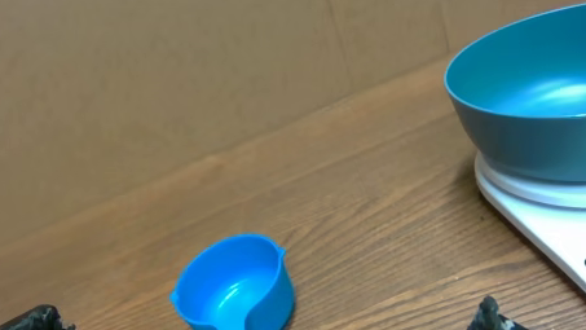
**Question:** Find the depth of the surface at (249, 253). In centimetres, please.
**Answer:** 33.8 centimetres

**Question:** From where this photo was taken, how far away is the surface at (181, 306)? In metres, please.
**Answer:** 0.301 metres

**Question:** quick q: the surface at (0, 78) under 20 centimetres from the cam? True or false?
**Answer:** false

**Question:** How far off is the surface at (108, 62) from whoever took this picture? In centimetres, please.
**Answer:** 54.4 centimetres

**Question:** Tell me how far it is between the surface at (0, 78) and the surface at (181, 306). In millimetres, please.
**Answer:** 431 millimetres

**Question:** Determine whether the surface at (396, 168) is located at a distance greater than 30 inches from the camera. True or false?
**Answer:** false

